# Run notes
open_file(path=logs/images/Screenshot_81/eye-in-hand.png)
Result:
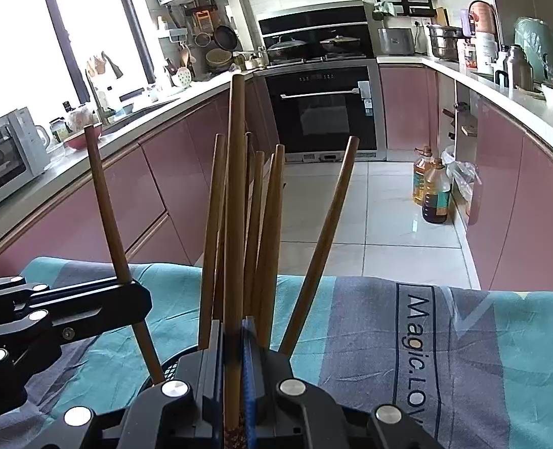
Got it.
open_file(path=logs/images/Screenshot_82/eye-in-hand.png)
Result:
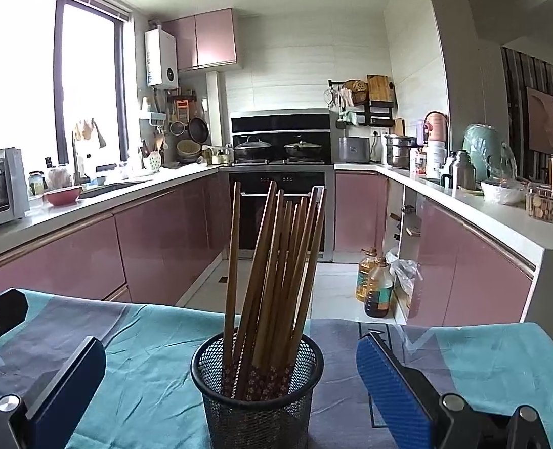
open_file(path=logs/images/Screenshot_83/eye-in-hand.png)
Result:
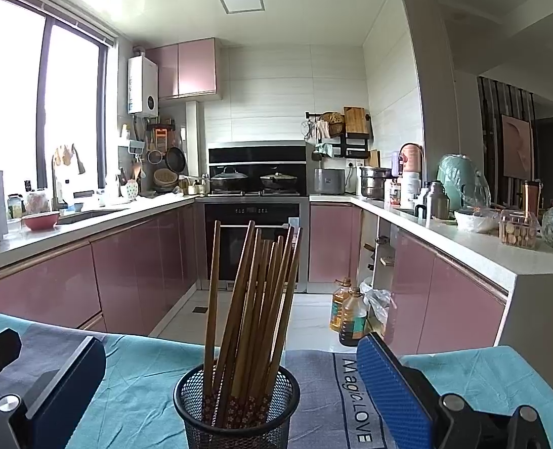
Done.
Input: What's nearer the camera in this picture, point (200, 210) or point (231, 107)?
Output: Point (200, 210).
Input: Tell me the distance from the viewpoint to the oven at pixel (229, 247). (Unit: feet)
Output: 8.0 feet.
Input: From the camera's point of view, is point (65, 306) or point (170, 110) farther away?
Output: Point (170, 110).
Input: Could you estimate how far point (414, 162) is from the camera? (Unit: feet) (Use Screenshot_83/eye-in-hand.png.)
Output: 5.4 feet.
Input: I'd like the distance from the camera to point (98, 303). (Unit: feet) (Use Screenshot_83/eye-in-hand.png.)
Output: 3.5 feet.
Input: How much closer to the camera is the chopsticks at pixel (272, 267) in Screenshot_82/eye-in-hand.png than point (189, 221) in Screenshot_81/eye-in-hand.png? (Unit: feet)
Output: 3.7 feet.
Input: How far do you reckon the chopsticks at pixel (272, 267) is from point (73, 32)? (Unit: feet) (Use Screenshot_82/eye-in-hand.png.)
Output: 7.3 feet.
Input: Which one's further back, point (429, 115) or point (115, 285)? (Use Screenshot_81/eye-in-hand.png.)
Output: Point (429, 115).
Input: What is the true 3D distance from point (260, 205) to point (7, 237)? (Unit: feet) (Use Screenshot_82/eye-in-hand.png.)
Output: 6.4 feet.
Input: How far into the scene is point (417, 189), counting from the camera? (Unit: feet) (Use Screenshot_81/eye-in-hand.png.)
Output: 5.5 feet.
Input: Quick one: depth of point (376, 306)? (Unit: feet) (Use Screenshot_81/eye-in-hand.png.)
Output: 0.9 feet.
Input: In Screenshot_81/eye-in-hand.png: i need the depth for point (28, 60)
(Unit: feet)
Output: 3.4 feet.
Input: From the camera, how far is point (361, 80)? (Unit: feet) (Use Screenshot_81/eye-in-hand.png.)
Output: 6.3 feet.
